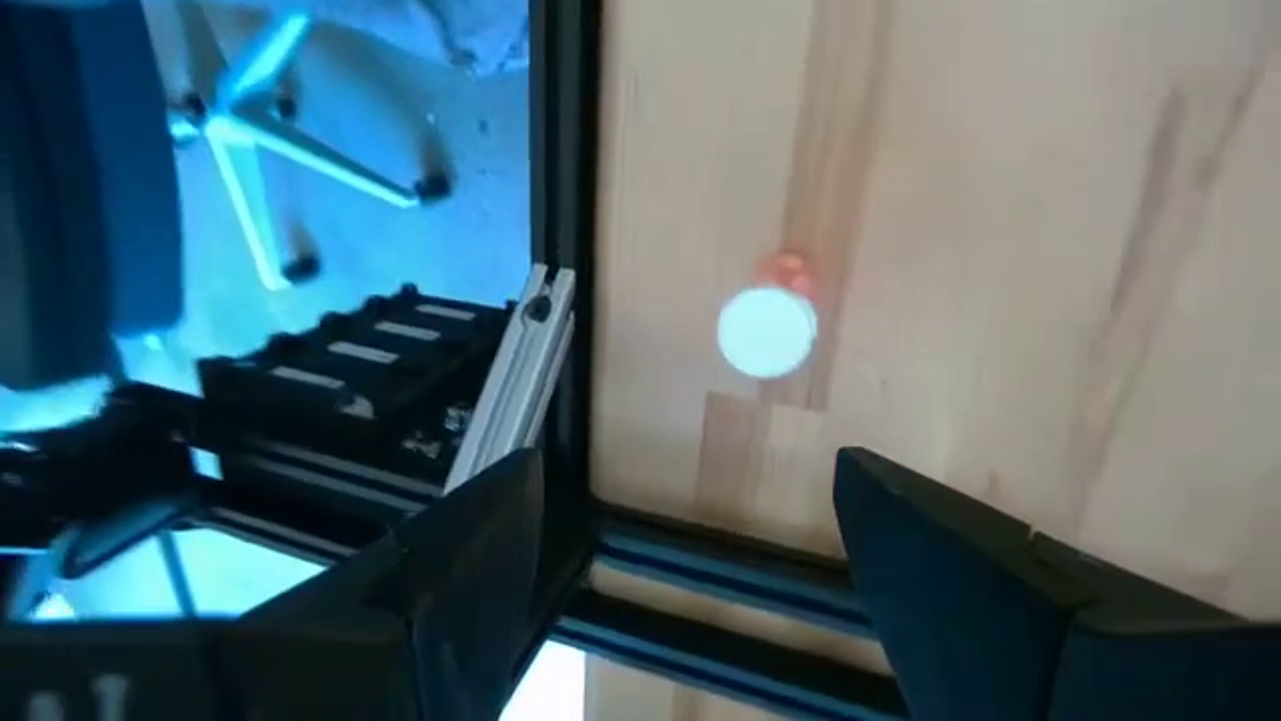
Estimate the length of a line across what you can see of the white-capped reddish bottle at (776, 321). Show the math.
Real size ≈ 2.5 cm
Edges: (742, 288), (808, 353)
Size in the image = √((808 − 742)² + (353 − 288)²) = 93 px
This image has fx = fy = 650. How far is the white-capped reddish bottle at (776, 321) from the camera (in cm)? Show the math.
Distance from the camera = focal length × real size / size in the image = 650 × 2.5 / 93 = 17.5 cm
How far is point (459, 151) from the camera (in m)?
1.00
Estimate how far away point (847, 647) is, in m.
0.27
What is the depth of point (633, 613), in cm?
29.6
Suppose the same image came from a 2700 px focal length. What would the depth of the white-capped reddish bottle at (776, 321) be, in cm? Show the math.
Distance from the camera = focal length × real size / size in the image = 2700 × 2.5 / 93 = 72.6 cm
